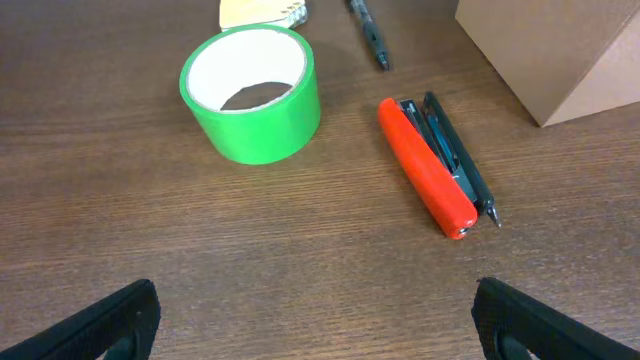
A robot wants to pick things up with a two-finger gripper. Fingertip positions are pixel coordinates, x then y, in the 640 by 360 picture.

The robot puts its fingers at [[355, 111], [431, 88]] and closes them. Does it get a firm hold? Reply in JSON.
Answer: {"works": false, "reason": "slips"}

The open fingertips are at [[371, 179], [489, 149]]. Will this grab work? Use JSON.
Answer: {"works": true}

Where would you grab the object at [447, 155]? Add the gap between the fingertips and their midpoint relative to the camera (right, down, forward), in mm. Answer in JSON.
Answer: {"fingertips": [[386, 177], [475, 152]], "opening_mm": 62, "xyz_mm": [72, -11, 213]}

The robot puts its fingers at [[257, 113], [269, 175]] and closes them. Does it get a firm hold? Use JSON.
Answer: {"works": true}

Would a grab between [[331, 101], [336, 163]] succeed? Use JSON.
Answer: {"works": false, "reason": "finger_hits_object"}

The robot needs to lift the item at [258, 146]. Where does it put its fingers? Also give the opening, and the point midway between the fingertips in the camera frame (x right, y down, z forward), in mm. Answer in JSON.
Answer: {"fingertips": [[286, 89], [328, 75]], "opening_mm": 32, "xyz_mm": [-10, -72, 238]}

